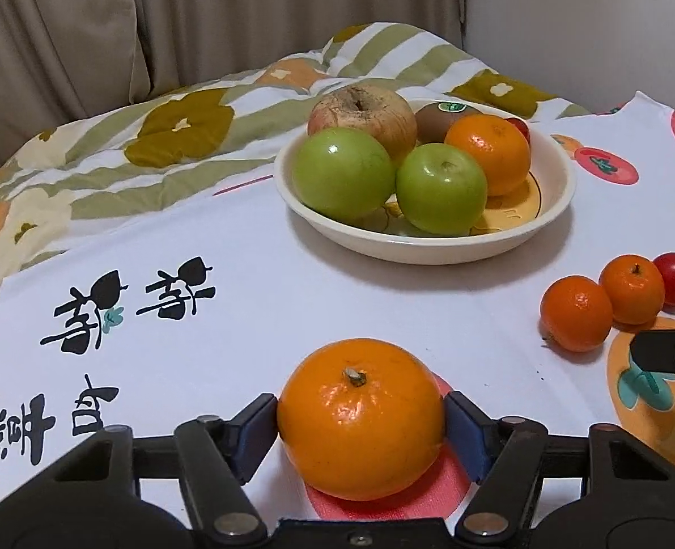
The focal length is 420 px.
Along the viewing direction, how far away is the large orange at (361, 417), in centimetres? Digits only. 12.0
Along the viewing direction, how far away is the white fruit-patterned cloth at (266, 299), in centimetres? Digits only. 23.0
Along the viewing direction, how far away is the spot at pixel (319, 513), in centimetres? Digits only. 14.4
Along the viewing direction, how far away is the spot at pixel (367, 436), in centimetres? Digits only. 11.7
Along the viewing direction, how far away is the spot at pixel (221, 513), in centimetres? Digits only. 6.2
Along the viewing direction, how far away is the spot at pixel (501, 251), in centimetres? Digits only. 21.3
